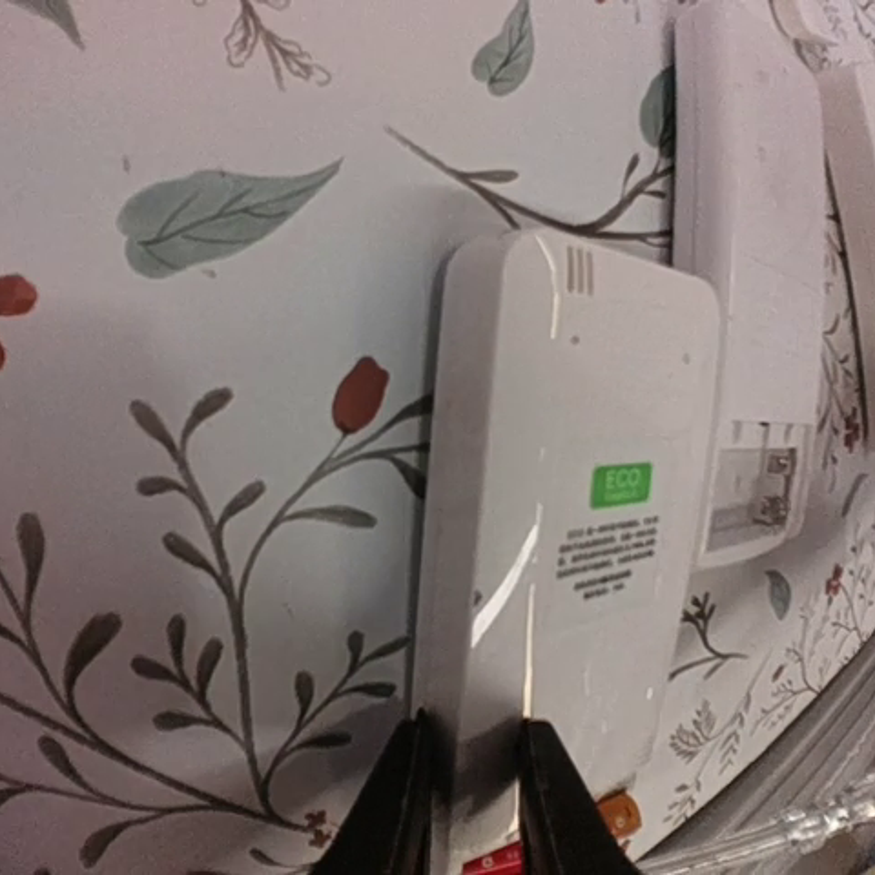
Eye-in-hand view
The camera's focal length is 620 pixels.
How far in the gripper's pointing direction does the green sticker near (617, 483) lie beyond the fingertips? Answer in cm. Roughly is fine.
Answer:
About 2 centimetres.
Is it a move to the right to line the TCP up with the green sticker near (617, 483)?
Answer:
Yes.
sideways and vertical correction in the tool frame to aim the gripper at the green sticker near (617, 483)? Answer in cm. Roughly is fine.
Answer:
2 centimetres to the right, 4 centimetres up.
